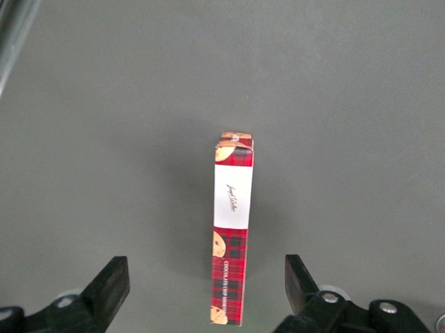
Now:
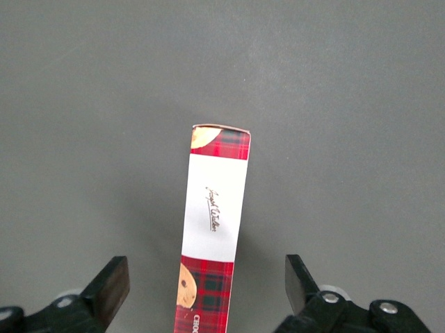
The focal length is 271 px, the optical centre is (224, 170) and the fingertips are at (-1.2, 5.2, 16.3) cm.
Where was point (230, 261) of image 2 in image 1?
[245, 228]
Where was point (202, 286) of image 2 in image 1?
[228, 244]
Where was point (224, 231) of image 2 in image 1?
[240, 211]
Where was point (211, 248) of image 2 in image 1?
[232, 221]
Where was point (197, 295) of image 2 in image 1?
[225, 250]
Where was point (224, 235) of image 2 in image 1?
[240, 214]
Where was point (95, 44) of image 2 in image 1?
[134, 76]
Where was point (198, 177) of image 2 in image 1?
[221, 178]
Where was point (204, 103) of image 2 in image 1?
[219, 115]
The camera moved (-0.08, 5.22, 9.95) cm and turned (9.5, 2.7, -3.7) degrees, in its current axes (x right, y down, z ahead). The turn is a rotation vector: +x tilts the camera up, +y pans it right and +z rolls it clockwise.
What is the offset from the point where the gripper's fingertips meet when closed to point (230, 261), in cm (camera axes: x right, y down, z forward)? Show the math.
Same point in image 1: (245, 228)
Lens distortion: small
Corrected for the turn = (245, 228) rotated by (-9.5, -2.7, 3.7) degrees = (227, 278)
Disparity in y = 278 - 261 = 17 px
Pixels from centre = 278 - 170 = 108 px
Depth = (focal length × move down - pixels from centre × move ahead) / disparity = (271 × 5.22 - 108 × 9.95) / 17 = (1414.62 - 1074.6) / 17 = 340.02 / 17 = 20.0 cm
Right of the camera = (x - centre x) × depth / focal length = (230 - 224) × 20.0 / 271 = 0.4 cm
Down from the camera = (y - centre y) × depth / focal length = (261 - 170) × 20.0 / 271 = 6.7 cm
From the fingertips = (right, down, depth) - fingertips = (0.4, 6.7, 20.0) - (-1.2, 5.2, 16.3) = (1.6, 1.5, 3.7) cm
Would the fingertips close on that exact spot? no
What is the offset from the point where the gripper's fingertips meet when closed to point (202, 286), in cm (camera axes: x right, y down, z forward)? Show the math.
Same point in image 1: (228, 244)
Lens distortion: small
Corrected for the turn = (228, 244) rotated by (-9.5, -2.7, 3.7) degrees = (208, 295)
Disparity in y = 295 - 286 = 9 px, too small to triangulate
Depth ≈ 19.7 cm
Right of the camera ≈ -1.6 cm
Down from the camera ≈ 8.6 cm
From the fingertips = (right, down, depth) - fingertips = (-1.6, 8.6, 19.7) - (-1.2, 5.2, 16.3) = (-0.4, 3.4, 3.4) cm
Would the fingertips close on that exact spot? no
